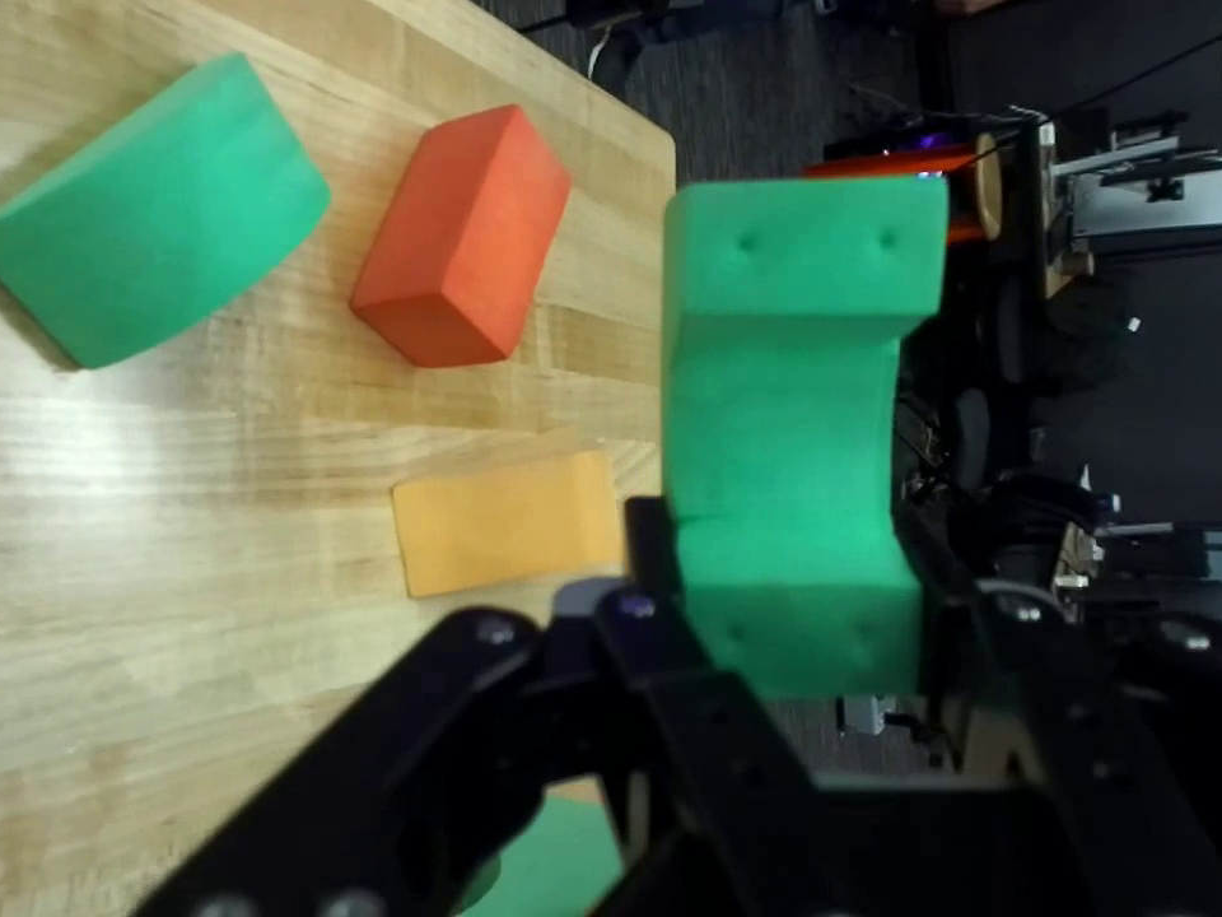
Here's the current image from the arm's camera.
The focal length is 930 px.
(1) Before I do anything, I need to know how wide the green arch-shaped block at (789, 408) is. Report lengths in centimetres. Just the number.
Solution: 3.8
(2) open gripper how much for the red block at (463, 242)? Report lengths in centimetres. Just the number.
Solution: 5.0
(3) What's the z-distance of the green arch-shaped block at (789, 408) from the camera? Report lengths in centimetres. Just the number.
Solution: 15.2
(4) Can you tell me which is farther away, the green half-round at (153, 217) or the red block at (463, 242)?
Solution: red block
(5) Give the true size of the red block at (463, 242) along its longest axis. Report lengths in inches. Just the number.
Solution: 3.3
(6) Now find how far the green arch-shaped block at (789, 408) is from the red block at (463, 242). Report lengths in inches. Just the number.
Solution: 5.6
